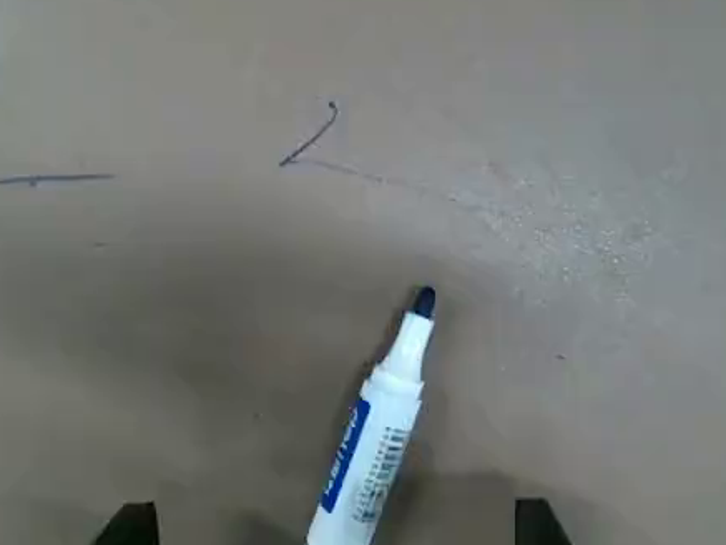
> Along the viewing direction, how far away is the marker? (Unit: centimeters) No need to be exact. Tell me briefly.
The image puts the marker at a depth of 15cm.
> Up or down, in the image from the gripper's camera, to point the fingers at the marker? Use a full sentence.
Pointing the TCP at the marker means moving it in the image up.
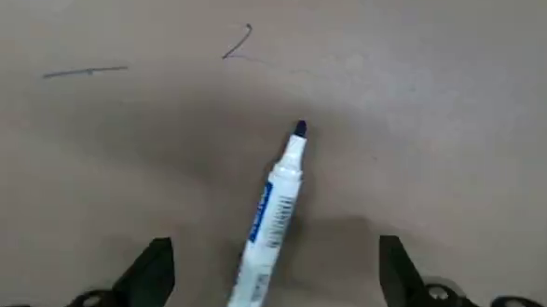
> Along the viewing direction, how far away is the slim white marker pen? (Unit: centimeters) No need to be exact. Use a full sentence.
The image puts the slim white marker pen at a depth of 16cm.
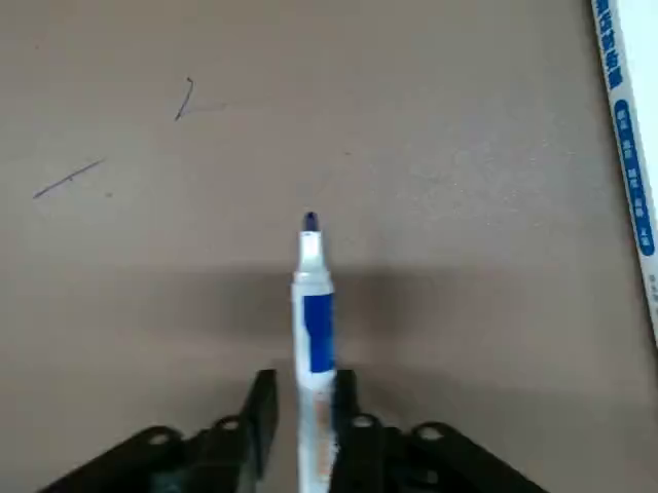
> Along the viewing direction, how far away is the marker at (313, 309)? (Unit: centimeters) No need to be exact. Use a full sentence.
The image puts the marker at (313, 309) at a depth of 15cm.
